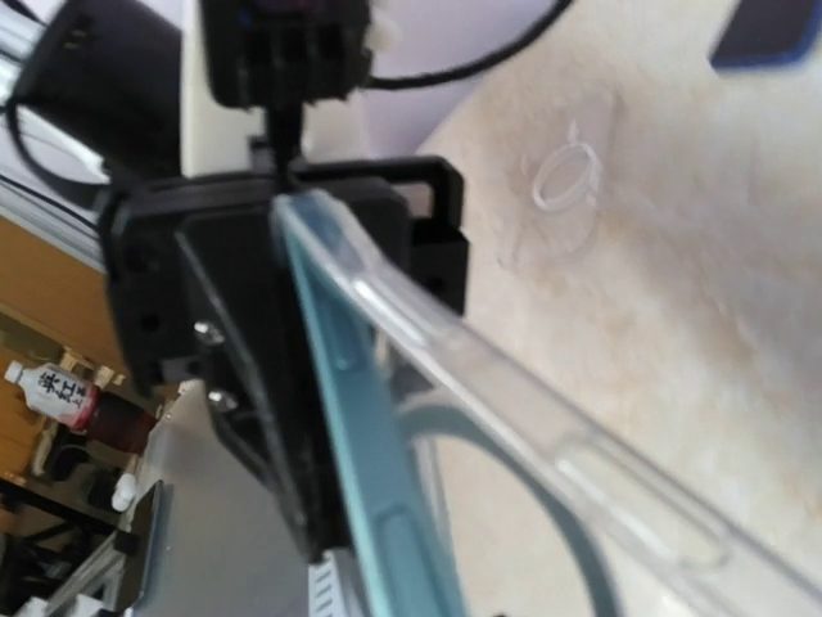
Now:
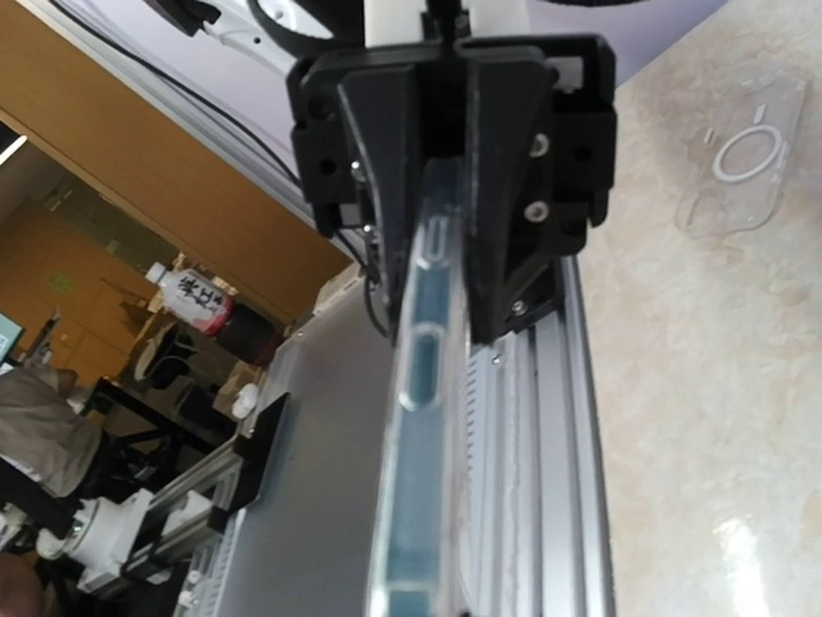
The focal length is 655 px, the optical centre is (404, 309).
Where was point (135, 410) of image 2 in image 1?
[39, 506]
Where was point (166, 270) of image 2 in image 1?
[23, 368]
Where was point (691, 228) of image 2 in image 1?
[516, 263]
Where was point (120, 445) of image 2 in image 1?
[27, 545]
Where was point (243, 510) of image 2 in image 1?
[129, 610]
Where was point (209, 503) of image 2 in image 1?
[99, 604]
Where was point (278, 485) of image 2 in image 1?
[159, 579]
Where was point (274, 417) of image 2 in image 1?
[148, 508]
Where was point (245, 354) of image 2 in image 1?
[119, 443]
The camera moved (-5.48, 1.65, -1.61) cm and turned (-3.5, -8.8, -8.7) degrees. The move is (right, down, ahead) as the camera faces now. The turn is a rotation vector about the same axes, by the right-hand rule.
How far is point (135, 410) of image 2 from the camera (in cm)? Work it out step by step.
Match in image 1: (39, 506)
Lens distortion: too large to triangulate
Estimated depth ≈ 319.6 cm
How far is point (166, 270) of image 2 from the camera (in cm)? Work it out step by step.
Match in image 1: (23, 368)
Lens distortion: too large to triangulate
Estimated depth ≈ 95.8 cm
